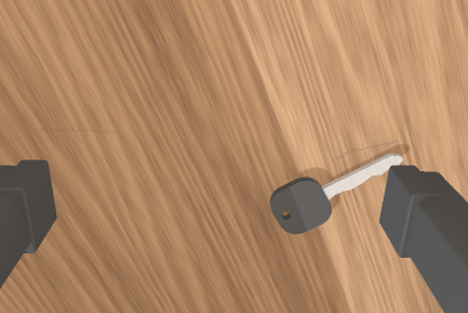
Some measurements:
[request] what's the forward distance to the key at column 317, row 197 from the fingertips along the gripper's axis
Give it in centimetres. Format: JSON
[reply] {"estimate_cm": 2.9}
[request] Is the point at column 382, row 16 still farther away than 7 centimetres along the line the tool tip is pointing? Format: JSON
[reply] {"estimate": false}
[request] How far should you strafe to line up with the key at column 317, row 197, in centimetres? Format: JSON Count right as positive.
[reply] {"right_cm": 3.8}
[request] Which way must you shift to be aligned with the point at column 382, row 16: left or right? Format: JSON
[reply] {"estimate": "right"}
